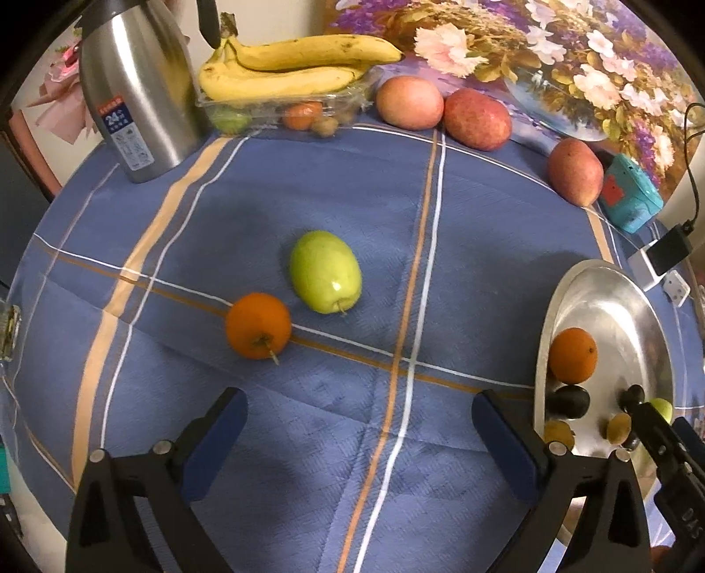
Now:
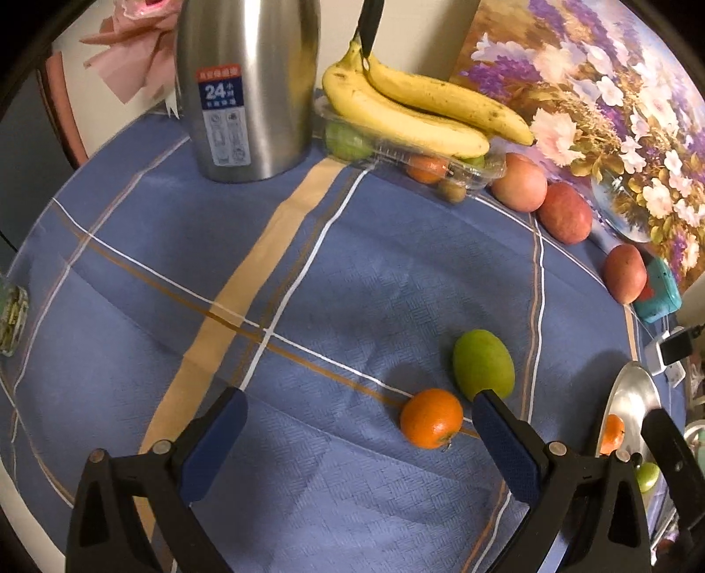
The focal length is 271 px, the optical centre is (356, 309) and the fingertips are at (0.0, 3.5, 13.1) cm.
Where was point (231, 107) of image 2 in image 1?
[126, 126]
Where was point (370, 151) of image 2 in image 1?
[246, 118]
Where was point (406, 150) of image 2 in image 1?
[275, 106]
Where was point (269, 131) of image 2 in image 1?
[167, 132]
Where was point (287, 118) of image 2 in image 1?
[176, 117]
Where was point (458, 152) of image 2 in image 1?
[315, 89]
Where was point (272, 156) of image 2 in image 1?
[175, 149]
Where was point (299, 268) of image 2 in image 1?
[178, 227]
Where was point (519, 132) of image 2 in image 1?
[379, 52]
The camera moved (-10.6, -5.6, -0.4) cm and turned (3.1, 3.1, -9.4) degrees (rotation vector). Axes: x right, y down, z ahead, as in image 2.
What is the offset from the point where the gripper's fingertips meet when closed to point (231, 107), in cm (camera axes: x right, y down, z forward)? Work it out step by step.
Same point in image 1: (126, 126)
Lens distortion: too large to triangulate
Depth by eye ≈ 14.3 cm
Right of the camera ≈ -9.4 cm
Down from the camera ≈ -15.0 cm
From the fingertips = (right, down, depth) - fingertips = (-9.4, -15.0, 14.3) - (0.0, 3.5, 13.1) = (-9.4, -18.5, 1.2) cm
Between the fingers? no
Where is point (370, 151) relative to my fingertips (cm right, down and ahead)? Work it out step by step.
Same point in image 1: (246, 118)
Lens distortion: too large to triangulate
Depth by eye ≈ 22.5 cm
Right of the camera ≈ 1.3 cm
Down from the camera ≈ -15.0 cm
From the fingertips = (right, down, depth) - fingertips = (1.3, -15.0, 22.5) - (0.0, 3.5, 13.1) = (1.3, -18.5, 9.4) cm
Between the fingers? no
